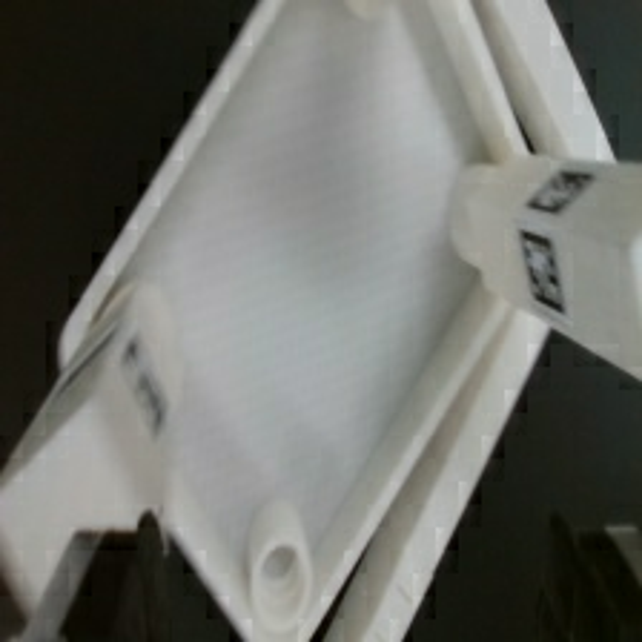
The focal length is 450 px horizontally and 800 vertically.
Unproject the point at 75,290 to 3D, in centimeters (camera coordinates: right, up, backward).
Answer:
(-12.5, 0.7, -22.8)

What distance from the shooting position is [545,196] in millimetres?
197

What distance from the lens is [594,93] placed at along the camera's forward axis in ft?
0.926

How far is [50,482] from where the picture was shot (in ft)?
0.365

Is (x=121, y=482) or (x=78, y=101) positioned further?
(x=78, y=101)

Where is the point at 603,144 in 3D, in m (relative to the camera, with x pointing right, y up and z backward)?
(0.156, 0.054, -0.256)

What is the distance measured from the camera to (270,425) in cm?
25.9

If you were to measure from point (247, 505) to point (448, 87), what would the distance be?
0.583ft

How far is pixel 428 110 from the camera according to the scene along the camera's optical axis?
258 mm

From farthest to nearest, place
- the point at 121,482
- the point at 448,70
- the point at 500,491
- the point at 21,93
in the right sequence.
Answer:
the point at 500,491 → the point at 448,70 → the point at 21,93 → the point at 121,482

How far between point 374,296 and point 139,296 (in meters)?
0.130

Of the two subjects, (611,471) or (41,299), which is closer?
(41,299)

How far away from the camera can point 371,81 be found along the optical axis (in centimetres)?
24.9

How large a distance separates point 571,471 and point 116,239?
0.300 metres

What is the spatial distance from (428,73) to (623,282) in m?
0.132

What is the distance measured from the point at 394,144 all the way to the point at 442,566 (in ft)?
0.519

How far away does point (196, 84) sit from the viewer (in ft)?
0.750

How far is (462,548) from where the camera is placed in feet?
0.988

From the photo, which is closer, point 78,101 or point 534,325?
point 78,101

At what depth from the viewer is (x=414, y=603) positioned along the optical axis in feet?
0.865

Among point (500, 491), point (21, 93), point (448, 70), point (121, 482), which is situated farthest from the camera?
point (500, 491)

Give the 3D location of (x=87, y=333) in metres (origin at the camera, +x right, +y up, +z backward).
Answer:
(-0.107, -0.005, -0.205)

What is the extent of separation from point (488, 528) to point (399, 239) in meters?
0.130
